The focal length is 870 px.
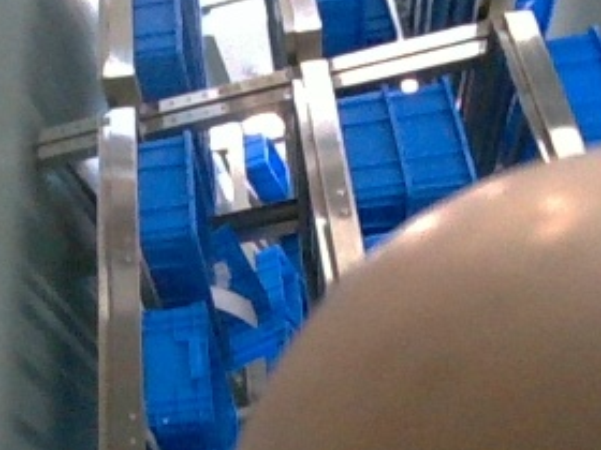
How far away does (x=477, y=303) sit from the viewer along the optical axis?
0.226ft

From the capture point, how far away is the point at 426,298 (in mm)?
71

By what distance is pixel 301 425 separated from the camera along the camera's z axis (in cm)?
7.3

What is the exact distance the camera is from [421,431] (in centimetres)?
6.5

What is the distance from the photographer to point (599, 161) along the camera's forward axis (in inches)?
3.00

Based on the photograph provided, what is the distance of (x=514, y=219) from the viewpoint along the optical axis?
0.073 m

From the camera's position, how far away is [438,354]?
6.7 centimetres
